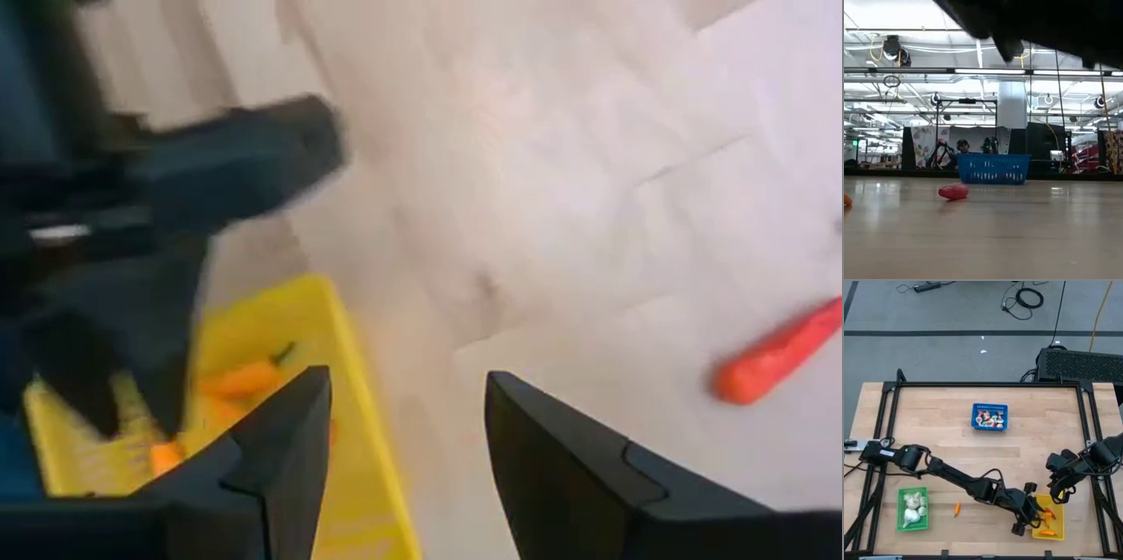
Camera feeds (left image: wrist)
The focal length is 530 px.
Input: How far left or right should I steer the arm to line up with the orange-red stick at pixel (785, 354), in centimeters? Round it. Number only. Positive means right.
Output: 14
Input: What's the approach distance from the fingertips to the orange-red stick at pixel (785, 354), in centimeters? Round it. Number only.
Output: 7
